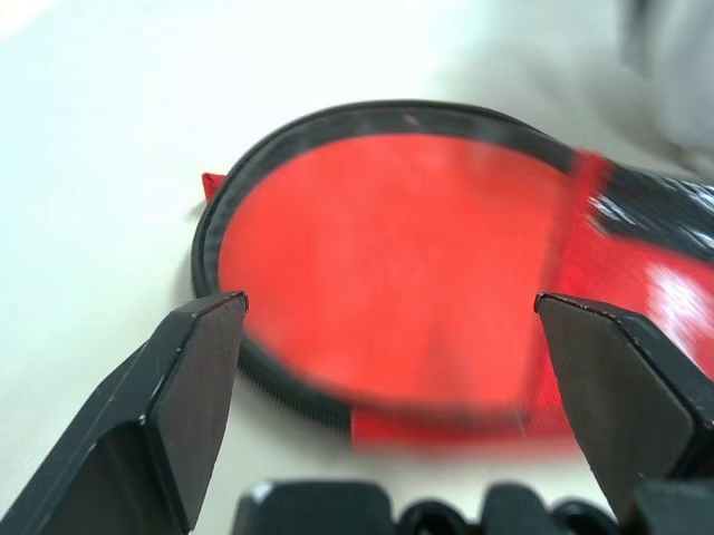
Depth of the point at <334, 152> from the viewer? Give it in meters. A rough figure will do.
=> 0.22
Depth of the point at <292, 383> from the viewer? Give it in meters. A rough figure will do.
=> 0.14
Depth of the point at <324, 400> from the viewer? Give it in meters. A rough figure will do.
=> 0.13
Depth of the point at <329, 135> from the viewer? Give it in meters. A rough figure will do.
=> 0.22
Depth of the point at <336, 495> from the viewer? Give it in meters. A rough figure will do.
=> 0.06
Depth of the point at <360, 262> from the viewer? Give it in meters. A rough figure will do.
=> 0.17
